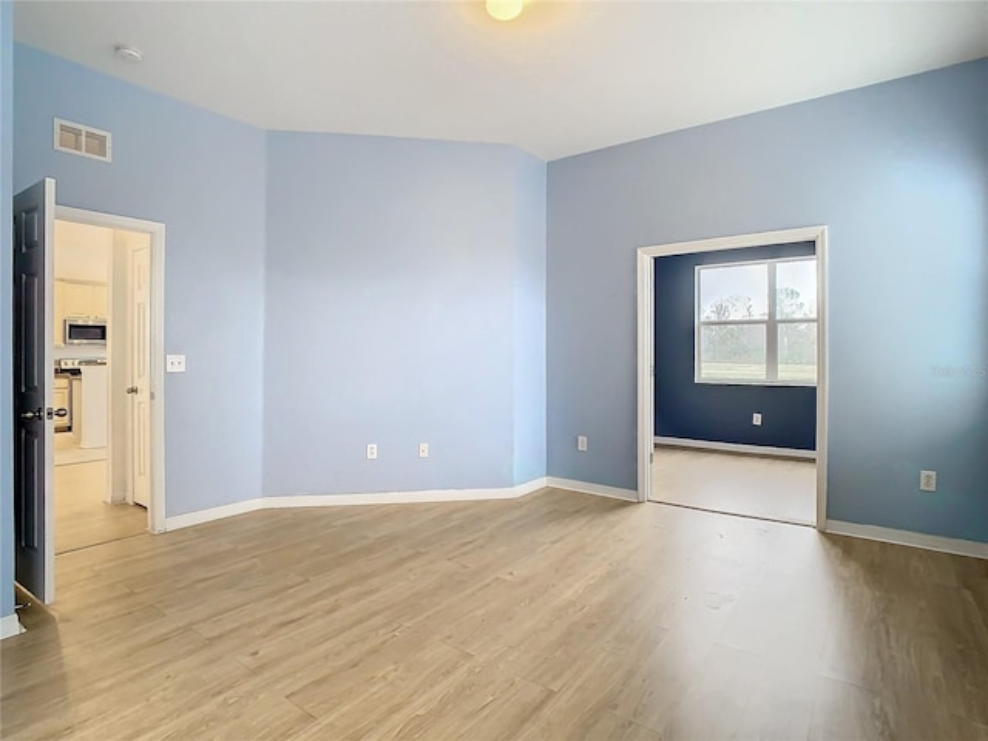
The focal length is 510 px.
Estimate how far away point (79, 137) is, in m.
3.156
